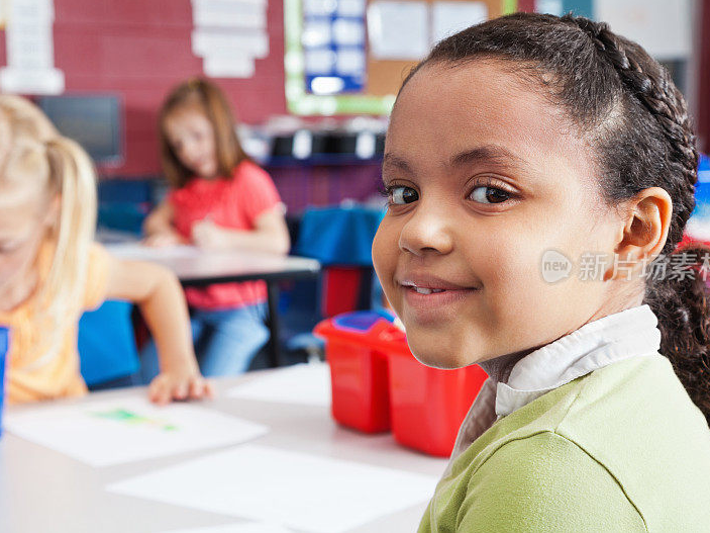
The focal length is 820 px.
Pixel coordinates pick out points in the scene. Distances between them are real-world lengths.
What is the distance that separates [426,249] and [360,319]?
55 cm

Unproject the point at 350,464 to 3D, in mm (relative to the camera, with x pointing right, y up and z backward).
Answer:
(-5, -227, -940)

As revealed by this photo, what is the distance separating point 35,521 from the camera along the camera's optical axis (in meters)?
0.80

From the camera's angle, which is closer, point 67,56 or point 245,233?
point 245,233

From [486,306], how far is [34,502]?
55 cm

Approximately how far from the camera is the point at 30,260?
1.44m

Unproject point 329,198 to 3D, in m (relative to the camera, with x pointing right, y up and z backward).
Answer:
(-0.18, 0.47, -5.69)

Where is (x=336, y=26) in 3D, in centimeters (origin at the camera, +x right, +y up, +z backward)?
(-13, 165, -564)

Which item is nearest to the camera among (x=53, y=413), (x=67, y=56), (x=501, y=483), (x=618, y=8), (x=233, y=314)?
(x=501, y=483)

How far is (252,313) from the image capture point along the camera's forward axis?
284 centimetres

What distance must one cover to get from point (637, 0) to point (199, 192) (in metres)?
4.67

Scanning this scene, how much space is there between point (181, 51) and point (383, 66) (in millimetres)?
1474

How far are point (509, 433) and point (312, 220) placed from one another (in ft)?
9.68

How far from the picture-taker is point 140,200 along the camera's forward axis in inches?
200

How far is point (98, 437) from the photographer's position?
3.45 ft

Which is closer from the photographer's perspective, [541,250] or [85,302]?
[541,250]

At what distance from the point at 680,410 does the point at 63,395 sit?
1.21 metres

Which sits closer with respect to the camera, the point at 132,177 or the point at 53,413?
the point at 53,413

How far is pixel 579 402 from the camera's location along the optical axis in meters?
0.50

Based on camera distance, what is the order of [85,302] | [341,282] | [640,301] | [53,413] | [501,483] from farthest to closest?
[341,282]
[85,302]
[53,413]
[640,301]
[501,483]

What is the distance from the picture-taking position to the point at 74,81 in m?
4.88

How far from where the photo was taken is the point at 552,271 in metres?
0.53

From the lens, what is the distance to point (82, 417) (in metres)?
1.14
